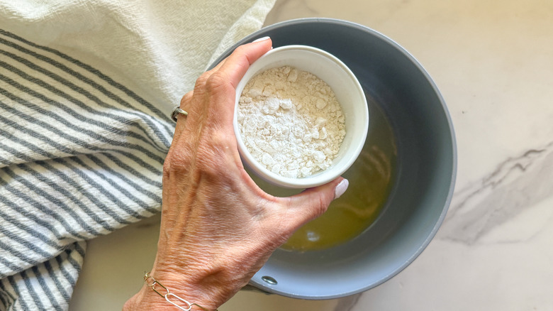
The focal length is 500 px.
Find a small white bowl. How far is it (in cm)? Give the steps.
Pixel: (343, 96)
Edge pixels: (308, 47), (319, 184)
Size in the image = √((319 − 308)² + (184 − 47)²) = 137 px
Physical size ≈ 9.0 cm
Depth = focal length × physical size ÷ size in the image = 500 × 9.0 ÷ 137 = 32.8 cm
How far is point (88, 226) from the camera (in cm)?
36.7
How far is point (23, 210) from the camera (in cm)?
36.1
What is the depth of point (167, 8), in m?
0.39
